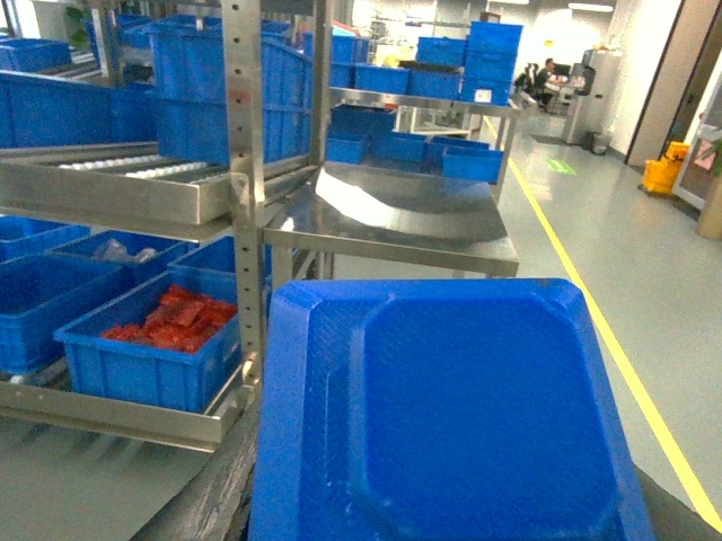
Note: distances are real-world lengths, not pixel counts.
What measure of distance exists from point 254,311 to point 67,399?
493 mm

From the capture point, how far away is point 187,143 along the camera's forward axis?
49.54 inches

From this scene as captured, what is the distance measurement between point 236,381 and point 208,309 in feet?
0.947

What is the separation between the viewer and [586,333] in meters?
0.066

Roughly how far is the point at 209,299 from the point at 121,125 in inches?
22.35

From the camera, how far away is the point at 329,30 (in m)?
1.300

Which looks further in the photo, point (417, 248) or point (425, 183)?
point (425, 183)

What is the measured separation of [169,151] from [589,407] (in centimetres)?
140.5

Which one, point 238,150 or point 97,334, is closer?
point 238,150

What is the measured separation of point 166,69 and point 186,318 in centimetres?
68.1

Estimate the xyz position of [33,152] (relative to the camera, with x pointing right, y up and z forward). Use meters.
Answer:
(-0.722, 0.275, 0.966)

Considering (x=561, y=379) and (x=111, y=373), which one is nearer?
(x=561, y=379)

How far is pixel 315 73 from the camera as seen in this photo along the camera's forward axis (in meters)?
1.386

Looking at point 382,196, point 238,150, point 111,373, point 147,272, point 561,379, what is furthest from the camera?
point 147,272

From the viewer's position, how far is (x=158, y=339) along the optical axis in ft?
3.937

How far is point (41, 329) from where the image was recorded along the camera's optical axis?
1145 millimetres

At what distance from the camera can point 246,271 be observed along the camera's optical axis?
39.04 inches

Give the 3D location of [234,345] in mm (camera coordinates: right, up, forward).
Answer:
(-361, -168, 1190)

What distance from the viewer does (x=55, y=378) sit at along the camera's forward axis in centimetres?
114.5

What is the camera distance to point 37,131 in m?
1.042

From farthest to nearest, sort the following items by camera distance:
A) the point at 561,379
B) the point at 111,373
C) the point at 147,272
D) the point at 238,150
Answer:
the point at 147,272
the point at 111,373
the point at 238,150
the point at 561,379

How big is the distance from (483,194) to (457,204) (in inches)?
5.90

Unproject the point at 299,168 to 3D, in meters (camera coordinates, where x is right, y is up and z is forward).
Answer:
(-0.230, 0.358, 1.442)
